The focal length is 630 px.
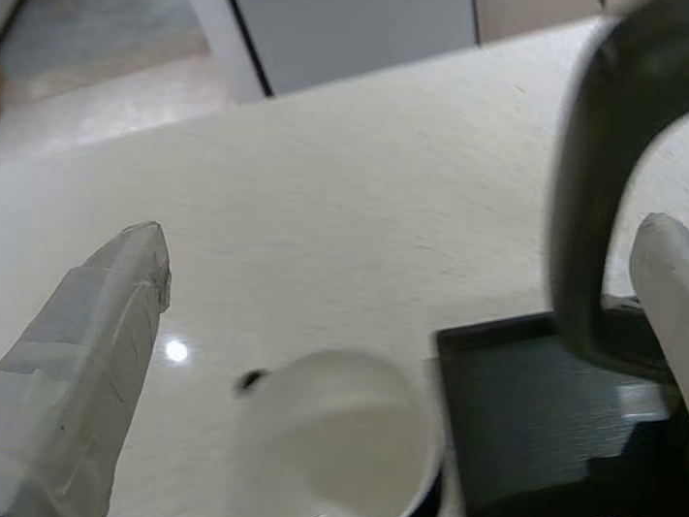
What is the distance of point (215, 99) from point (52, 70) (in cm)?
91.5

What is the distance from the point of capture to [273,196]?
20.53 inches

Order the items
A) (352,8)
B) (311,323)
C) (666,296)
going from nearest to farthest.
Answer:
1. (666,296)
2. (311,323)
3. (352,8)

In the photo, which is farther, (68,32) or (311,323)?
(68,32)

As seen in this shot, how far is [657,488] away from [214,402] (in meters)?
0.26

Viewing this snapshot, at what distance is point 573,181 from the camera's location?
186mm

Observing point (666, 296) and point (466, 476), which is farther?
point (466, 476)

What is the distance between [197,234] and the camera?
0.51 metres

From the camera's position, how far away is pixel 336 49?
1.71 metres

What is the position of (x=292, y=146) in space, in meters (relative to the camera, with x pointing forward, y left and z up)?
(0.562, 0.047, 0.099)

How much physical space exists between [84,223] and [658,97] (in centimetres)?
50.4

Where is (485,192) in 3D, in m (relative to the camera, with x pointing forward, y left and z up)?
(0.470, -0.105, 0.049)

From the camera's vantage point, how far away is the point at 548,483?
316mm

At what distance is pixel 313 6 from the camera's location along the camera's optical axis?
5.293 ft

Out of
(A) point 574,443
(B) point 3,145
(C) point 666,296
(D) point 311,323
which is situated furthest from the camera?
(B) point 3,145

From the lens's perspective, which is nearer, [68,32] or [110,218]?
[110,218]

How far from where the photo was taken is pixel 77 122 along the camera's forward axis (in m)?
2.34

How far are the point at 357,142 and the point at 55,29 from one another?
281.3 centimetres

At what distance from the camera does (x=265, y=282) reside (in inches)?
18.16

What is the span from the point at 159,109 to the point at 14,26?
130.0cm

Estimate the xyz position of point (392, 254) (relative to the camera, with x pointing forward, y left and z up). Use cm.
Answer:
(45.1, -3.4, 0.3)

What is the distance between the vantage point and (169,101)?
225.7 centimetres

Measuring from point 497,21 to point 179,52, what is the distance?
1.28 metres
